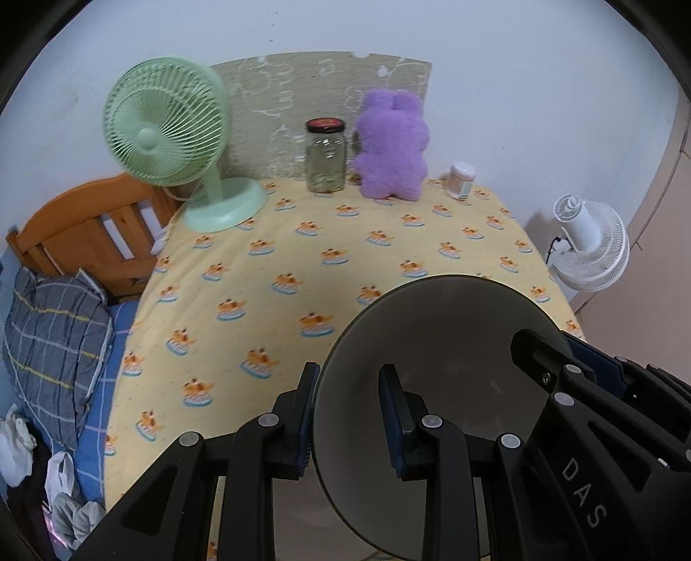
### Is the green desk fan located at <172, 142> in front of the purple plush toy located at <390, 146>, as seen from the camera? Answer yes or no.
yes

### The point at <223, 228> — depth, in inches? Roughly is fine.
16

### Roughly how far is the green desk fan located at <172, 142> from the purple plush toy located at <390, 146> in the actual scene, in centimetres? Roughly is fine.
35

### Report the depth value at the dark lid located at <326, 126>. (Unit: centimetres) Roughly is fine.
38

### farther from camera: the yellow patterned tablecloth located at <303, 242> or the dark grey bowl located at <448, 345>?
yellow patterned tablecloth

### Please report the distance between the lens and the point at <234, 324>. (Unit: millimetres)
309

